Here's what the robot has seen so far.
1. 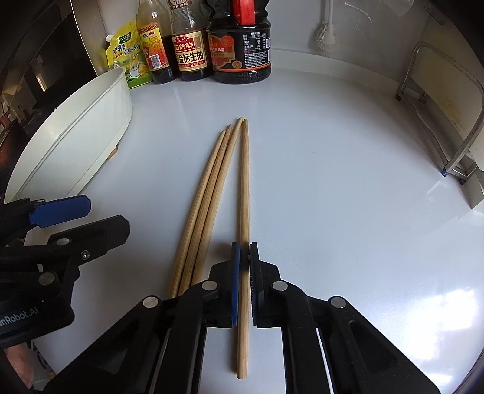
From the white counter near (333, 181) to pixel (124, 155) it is 23.4 centimetres.
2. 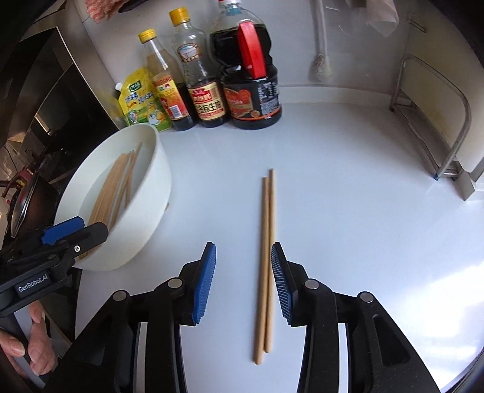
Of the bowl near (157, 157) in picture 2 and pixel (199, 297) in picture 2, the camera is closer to pixel (199, 297) in picture 2.
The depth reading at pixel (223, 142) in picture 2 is 32.7 centimetres.
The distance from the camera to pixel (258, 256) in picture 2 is 20.9 centimetres.
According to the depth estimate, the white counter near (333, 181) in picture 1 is 15.4 centimetres from the camera.
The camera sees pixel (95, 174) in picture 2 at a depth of 33.4 centimetres.
